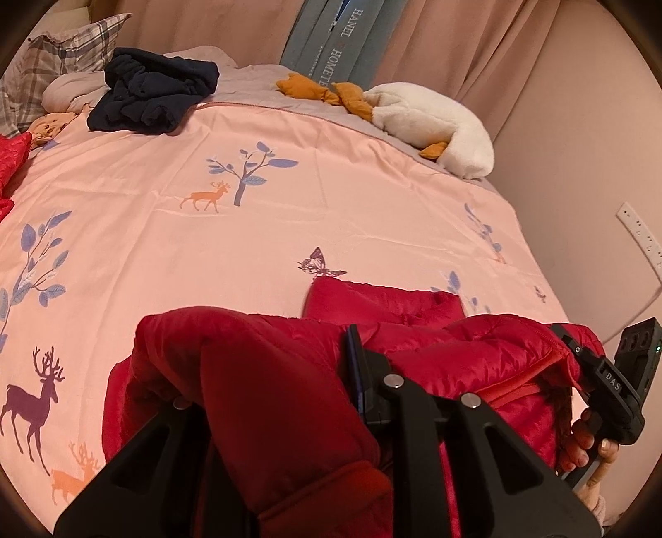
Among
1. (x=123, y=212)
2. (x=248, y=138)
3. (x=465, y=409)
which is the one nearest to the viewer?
(x=465, y=409)

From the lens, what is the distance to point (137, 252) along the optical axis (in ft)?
0.715

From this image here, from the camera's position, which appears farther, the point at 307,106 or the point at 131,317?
the point at 307,106

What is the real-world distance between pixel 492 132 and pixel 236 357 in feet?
5.677

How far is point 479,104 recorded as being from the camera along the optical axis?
104.0cm

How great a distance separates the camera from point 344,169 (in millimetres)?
518

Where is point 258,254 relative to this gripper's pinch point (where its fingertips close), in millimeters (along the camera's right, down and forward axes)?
(-78, -51, 150)

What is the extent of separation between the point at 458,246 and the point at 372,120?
1.486ft

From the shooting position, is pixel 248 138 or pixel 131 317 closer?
pixel 131 317

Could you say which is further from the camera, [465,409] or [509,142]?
[509,142]

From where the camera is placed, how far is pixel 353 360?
0.324ft

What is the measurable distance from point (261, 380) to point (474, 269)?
1.553 ft

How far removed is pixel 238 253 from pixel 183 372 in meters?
0.202

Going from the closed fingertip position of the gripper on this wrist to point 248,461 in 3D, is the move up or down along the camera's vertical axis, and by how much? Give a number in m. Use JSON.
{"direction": "down", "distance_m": 0.019}

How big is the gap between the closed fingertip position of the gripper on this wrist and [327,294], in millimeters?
103

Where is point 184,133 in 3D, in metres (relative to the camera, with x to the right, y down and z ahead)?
(-0.304, -0.286, 0.422)

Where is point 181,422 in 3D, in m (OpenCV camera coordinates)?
(-0.050, 0.052, 0.064)

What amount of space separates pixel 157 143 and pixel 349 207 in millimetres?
393

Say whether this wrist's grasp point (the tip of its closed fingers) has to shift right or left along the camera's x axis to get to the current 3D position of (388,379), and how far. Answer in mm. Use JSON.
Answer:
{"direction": "right", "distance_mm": 23}

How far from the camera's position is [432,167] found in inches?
24.58

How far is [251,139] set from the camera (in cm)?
47.7

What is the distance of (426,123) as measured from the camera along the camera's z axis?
633mm

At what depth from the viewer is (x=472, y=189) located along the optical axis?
67.2 centimetres

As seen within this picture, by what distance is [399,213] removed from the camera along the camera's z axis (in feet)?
1.521

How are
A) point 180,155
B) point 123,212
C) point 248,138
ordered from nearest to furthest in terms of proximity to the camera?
1. point 123,212
2. point 180,155
3. point 248,138

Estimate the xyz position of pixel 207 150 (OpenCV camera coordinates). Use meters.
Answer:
(-0.223, -0.217, 0.396)

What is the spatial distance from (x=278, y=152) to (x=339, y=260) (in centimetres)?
29.5
